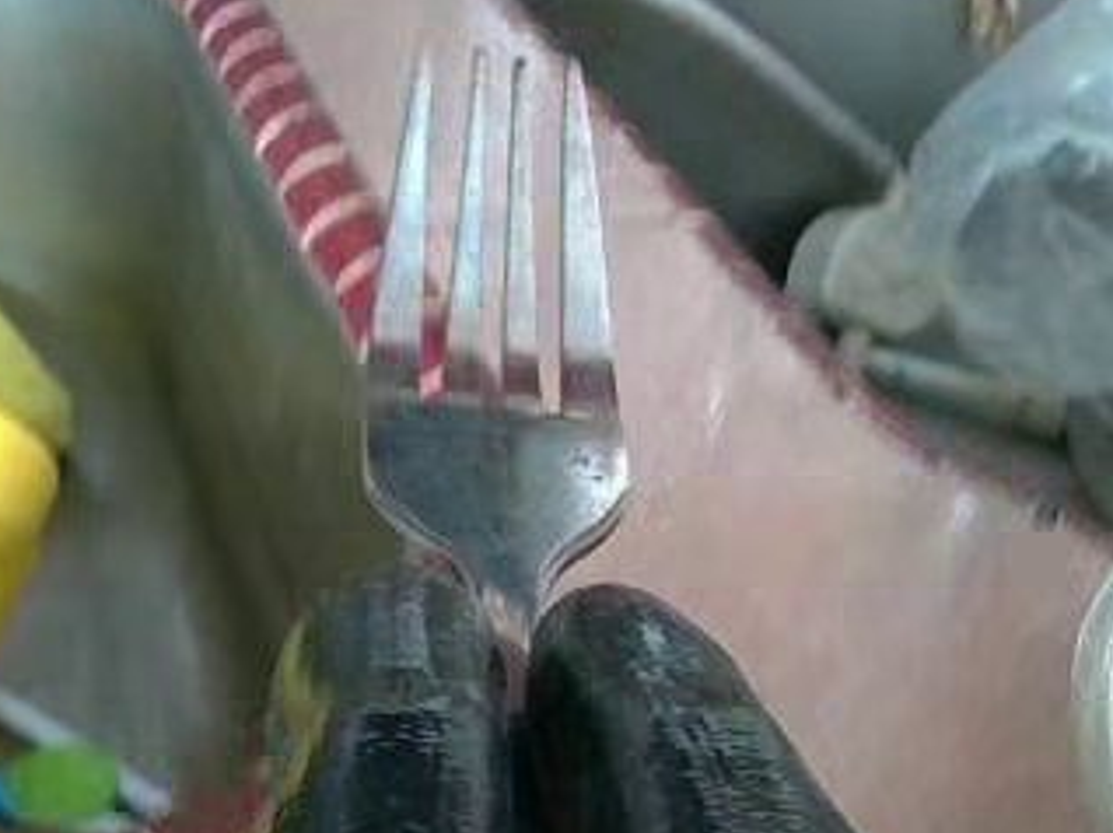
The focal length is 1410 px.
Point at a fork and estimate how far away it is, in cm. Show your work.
Pixel: (491, 453)
Opposite edges: (368, 361), (611, 336)
Size in the image = sqrt((611 - 368)^2 + (361 - 336)^2) = 244 px
Actual size ≈ 2.4 cm
Depth = focal length * actual size / size in the image = 1410 * 2.4 / 244 = 13.9 cm
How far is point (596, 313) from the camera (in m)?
0.14
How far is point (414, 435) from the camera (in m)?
0.13
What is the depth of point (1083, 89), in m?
0.45
